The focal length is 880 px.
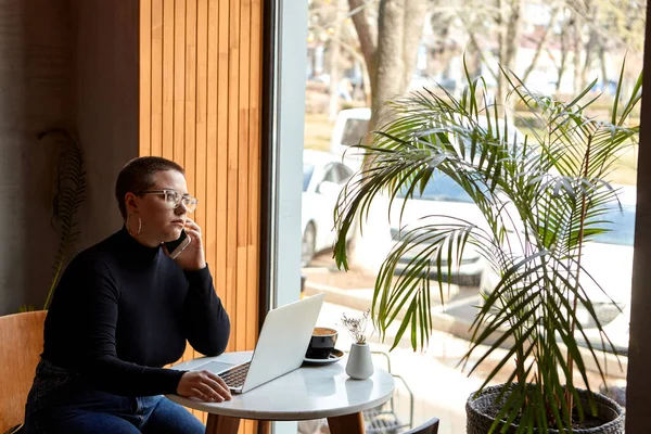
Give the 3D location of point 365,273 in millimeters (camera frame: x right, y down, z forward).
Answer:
(156, 224, 3473)

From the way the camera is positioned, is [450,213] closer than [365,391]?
No

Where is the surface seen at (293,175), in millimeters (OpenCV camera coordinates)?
(-139, -182, 3840)

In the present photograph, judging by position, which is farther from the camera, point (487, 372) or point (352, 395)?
point (487, 372)

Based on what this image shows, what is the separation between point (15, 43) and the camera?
369 centimetres

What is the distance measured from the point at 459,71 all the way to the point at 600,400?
48.6 inches

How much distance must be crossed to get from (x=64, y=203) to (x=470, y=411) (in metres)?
2.09

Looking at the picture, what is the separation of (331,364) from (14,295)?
165 cm

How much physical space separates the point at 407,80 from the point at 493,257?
33.9 inches

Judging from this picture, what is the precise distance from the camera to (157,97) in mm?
3455

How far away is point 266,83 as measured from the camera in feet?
12.4

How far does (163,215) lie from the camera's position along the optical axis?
2.73 metres

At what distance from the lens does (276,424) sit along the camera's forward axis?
12.6ft

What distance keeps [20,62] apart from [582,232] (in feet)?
7.99

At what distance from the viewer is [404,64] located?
3.34 meters

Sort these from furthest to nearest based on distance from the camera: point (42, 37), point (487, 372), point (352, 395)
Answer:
point (42, 37) > point (487, 372) > point (352, 395)

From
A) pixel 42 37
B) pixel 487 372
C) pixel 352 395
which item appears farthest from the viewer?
pixel 42 37

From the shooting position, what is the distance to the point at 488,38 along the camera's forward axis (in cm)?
306

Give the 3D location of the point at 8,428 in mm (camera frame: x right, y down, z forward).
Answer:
(-1062, 706, 2953)

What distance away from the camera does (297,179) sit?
384cm

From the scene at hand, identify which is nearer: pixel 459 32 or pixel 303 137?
pixel 459 32

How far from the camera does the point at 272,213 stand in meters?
3.85

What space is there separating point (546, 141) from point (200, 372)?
4.41 ft
